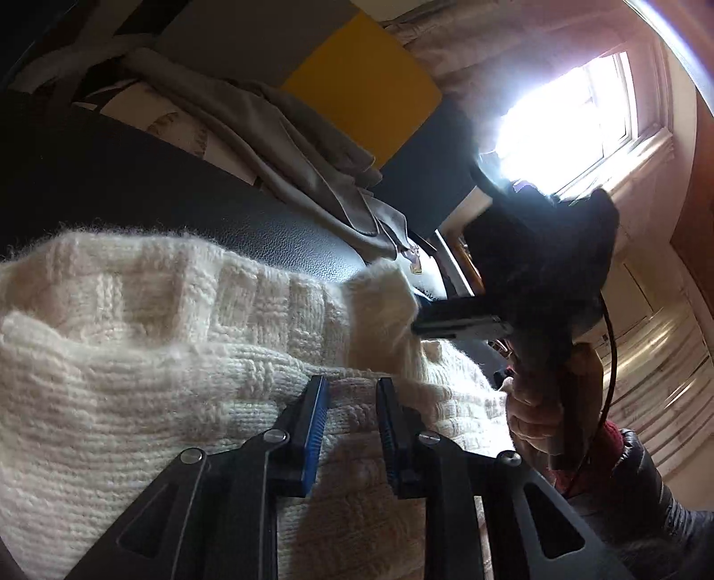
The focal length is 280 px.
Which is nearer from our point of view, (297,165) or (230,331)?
(230,331)

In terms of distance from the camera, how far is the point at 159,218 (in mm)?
135

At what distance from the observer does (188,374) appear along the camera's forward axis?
0.09m

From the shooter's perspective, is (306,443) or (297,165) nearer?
(306,443)

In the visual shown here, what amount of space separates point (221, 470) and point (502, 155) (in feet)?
5.12

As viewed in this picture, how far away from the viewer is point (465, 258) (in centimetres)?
128.8

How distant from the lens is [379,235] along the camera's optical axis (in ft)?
2.09

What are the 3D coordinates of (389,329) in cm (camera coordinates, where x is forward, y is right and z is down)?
(15.4, 2.2, 1.1)

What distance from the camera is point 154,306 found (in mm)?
89

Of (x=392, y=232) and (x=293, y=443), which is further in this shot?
(x=392, y=232)

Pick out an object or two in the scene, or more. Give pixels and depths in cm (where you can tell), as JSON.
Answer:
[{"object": "grey garment", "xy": [286, 147], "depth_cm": 46.1}, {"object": "yellow panel", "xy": [366, 89], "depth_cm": 56.2}, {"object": "bright window", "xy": [567, 121]}, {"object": "cream knitted sweater", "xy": [147, 357], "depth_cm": 8.0}]

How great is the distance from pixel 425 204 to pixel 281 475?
3.132 ft

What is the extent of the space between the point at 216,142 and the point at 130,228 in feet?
1.15

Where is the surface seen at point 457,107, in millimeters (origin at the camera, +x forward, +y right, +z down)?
(668, 351, -663)

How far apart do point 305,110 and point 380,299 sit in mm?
605

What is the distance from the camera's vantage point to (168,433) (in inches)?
2.92

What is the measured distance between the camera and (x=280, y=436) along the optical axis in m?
0.08

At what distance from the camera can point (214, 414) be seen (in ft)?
0.29
